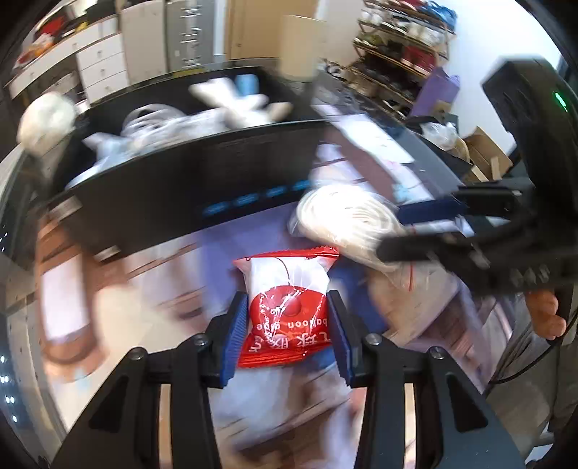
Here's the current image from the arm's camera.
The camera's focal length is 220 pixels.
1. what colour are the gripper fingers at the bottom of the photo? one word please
black
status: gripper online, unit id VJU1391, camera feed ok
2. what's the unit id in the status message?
the unit id is VJU1391.
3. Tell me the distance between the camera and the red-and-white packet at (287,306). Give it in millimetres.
118mm.
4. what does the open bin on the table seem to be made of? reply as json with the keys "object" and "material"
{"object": "bin", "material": "plastic"}
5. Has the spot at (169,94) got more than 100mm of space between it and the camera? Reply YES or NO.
YES.
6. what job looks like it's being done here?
it looks like small packets are being picked up and moved between the table and a bin.
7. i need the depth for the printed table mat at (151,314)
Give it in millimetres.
119mm.
